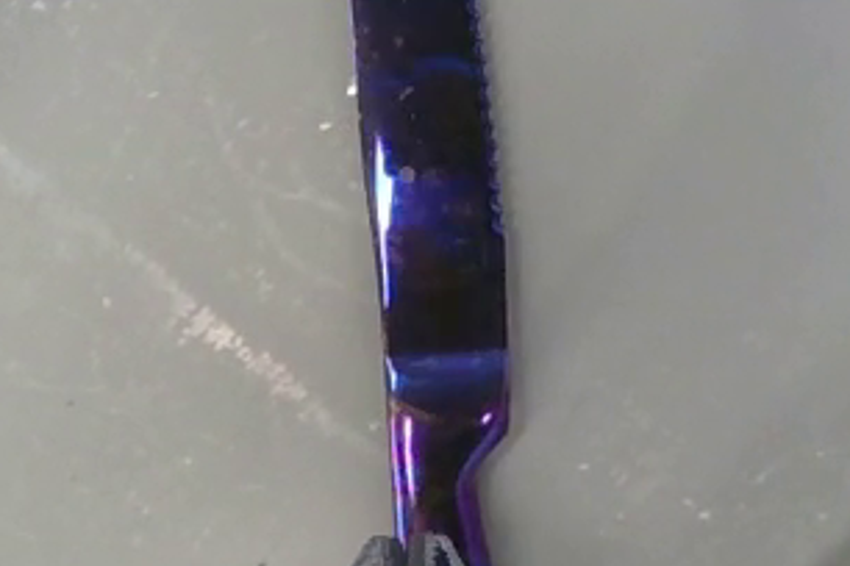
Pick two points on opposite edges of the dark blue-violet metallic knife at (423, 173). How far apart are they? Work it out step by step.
True size ≈ 1.9 cm
Edge pixels: (364, 179), (497, 167)
Apparent size = sqrt((497 - 364)^2 + (179 - 167)^2) = 134 px
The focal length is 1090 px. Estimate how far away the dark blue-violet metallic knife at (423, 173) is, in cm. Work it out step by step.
Distance = focal length * true size / apparent size = 1090 * 1.9 / 134 = 15.5 cm
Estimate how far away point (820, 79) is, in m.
0.156
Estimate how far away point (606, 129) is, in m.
0.159
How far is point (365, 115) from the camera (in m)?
0.156
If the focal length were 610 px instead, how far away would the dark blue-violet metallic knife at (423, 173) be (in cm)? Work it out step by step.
Distance = focal length * true size / apparent size = 610 * 1.9 / 134 = 8.6 cm
